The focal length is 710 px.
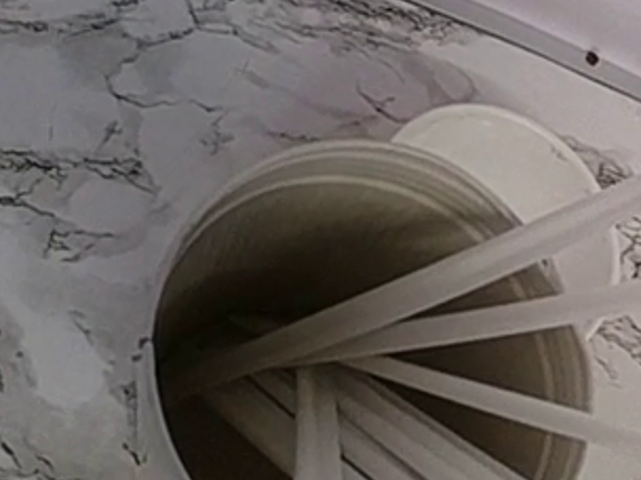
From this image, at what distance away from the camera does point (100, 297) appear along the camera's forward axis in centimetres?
29.2

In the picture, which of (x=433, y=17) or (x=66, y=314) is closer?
(x=66, y=314)

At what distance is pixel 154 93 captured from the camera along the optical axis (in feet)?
1.10

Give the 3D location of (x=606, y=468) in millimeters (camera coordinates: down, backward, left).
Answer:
(113, -317, -139)

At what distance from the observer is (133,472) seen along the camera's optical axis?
0.27 meters

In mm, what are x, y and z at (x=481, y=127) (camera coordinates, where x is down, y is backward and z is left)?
(-50, -309, -72)

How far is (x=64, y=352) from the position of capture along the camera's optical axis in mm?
280

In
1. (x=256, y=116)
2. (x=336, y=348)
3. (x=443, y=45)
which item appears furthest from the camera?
(x=443, y=45)

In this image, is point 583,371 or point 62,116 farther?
point 62,116

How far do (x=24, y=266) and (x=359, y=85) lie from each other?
0.624 feet

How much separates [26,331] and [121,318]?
4.1 cm

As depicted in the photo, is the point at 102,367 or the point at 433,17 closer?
the point at 102,367

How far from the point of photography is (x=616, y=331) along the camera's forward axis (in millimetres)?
348

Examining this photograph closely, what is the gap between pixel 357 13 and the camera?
1.257ft

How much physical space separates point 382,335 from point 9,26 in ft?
0.85

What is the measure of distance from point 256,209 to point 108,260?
136 mm

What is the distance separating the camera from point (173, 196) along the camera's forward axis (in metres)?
0.32

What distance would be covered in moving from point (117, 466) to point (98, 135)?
150 millimetres

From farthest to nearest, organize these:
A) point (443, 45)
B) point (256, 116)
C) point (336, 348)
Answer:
point (443, 45) → point (256, 116) → point (336, 348)

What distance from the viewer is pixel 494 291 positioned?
179mm

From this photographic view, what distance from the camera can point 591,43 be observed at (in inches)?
17.19

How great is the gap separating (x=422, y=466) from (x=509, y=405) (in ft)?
0.08

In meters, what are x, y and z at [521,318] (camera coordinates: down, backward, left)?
(0.020, -0.169, -0.049)
